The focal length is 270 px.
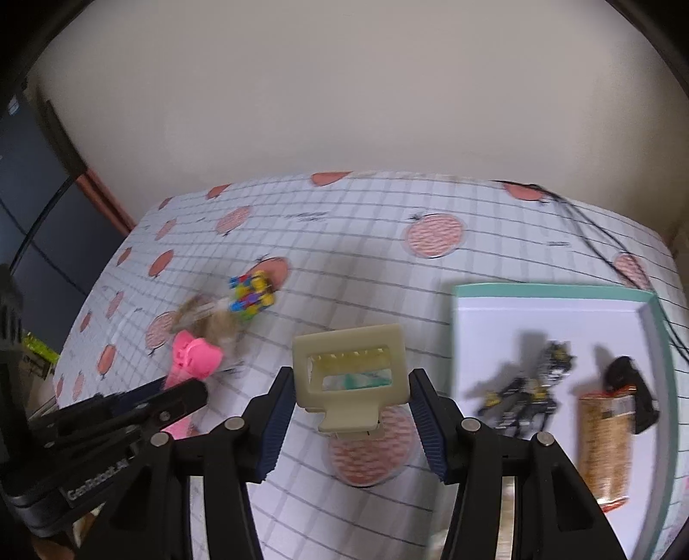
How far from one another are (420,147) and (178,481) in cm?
44.4

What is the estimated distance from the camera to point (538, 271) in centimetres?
21.2

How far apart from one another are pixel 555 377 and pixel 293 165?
0.52m

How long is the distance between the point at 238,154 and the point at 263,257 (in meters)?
0.34

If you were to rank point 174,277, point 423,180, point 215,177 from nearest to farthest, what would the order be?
point 423,180, point 174,277, point 215,177

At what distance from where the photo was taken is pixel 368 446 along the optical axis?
177 mm

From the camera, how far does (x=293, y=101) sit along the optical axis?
0.34 m

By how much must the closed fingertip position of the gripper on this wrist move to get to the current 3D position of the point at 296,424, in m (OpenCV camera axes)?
(-0.045, 0.064, 0.070)

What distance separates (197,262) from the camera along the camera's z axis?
369mm

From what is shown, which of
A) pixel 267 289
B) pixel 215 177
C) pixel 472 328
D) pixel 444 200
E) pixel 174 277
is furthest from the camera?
pixel 215 177

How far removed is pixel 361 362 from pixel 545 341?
168 millimetres

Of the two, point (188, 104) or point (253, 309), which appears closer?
point (253, 309)

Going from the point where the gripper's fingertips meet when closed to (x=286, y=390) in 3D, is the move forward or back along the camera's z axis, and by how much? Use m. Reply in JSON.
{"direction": "back", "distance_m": 0.026}

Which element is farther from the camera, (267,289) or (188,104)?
(188,104)

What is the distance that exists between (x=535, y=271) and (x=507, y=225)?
0.07 metres

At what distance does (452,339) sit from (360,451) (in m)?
0.12

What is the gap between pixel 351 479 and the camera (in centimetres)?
16.5

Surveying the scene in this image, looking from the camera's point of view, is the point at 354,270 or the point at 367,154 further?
the point at 367,154

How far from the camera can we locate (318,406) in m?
0.11

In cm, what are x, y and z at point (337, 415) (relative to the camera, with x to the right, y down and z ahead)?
(-0.5, 4.7, 10.5)

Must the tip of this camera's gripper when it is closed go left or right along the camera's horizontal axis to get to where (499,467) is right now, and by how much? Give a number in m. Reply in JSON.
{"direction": "right", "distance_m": 0.039}

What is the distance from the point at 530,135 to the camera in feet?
0.81

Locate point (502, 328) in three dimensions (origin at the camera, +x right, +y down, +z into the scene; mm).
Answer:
(126, 21, 192)

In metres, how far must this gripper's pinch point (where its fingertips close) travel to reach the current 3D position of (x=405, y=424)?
0.08

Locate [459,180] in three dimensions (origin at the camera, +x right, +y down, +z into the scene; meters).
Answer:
(0.149, -0.165, 0.307)

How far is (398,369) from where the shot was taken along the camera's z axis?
0.11 meters

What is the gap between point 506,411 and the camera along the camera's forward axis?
0.461 ft
